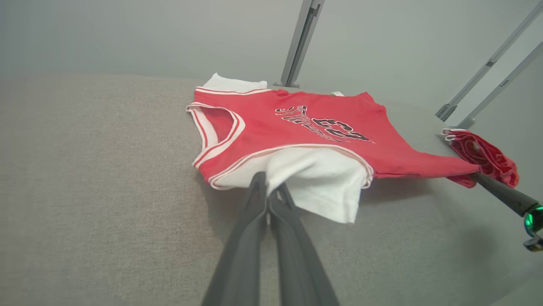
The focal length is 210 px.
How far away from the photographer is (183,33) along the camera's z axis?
0.597m

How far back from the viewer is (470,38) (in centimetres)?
85.1

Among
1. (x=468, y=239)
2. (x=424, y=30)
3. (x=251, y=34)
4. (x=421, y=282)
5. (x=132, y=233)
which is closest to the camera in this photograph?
(x=132, y=233)

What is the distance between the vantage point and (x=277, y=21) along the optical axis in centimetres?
64.4

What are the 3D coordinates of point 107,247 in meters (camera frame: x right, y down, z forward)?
(-0.157, 0.082, 0.195)

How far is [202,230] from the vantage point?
225mm

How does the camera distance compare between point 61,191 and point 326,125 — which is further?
point 326,125

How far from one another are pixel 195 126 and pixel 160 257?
0.192m

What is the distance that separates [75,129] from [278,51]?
625mm

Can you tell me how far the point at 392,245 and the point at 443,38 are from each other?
991mm

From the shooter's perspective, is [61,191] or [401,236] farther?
[401,236]

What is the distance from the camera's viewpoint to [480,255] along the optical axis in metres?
0.306

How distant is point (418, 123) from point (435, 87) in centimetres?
72.2

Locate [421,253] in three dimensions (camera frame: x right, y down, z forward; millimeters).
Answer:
(206, 127, 280)

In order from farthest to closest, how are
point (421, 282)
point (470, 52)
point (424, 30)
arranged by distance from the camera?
1. point (470, 52)
2. point (424, 30)
3. point (421, 282)

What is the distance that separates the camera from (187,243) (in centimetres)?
21.5

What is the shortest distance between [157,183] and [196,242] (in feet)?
0.282

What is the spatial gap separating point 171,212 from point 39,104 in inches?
11.33

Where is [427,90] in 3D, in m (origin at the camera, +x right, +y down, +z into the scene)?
(0.792, -0.360, 1.034)

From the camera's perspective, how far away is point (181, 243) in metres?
0.212

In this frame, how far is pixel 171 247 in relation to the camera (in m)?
0.209

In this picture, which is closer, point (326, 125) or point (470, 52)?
point (326, 125)

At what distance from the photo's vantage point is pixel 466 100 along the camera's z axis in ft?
3.598
